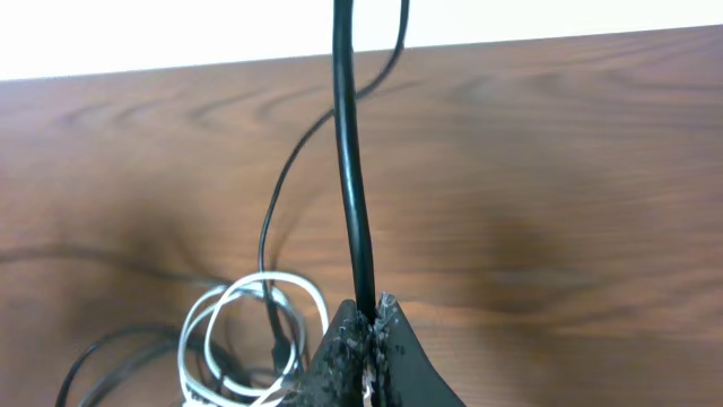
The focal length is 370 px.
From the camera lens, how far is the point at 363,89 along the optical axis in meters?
0.449

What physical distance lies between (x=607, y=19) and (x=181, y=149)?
0.528 meters

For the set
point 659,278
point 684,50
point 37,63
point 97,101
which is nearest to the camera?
point 659,278

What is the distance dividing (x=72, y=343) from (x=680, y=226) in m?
0.555

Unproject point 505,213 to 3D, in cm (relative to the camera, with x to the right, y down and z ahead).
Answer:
(13.7, 1.0, 34.1)

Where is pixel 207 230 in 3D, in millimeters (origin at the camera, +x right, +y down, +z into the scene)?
(-157, 29, 381)

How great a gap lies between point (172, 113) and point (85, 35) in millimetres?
174

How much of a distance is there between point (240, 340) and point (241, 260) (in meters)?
0.076

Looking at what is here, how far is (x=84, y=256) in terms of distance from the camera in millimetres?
388

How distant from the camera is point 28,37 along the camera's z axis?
1.688ft

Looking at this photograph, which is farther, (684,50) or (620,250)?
(684,50)

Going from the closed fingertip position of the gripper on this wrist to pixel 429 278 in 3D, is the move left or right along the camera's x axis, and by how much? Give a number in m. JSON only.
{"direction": "right", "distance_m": 0.063}

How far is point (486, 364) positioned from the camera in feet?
0.921

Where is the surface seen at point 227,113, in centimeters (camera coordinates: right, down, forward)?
(-16.6, -11.2, 46.4)

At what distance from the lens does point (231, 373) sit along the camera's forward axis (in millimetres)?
306

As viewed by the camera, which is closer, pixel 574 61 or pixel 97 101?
pixel 574 61

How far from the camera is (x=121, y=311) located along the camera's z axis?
0.349 meters

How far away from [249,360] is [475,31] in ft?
1.448

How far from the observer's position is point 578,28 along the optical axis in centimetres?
43.6

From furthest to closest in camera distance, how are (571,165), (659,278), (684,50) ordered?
(684,50)
(571,165)
(659,278)

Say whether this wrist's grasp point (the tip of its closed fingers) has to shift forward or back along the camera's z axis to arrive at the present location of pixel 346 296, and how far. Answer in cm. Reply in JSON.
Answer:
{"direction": "forward", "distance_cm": 22.9}

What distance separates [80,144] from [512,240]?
53.6cm

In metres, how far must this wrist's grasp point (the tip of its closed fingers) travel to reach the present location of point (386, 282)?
0.235

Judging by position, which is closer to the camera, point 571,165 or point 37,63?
point 571,165

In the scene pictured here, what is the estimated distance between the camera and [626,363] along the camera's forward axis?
0.876 ft

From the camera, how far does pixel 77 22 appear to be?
0.483m

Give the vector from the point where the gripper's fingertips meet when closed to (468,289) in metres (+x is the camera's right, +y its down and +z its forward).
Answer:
(0.094, 0.040, 0.216)
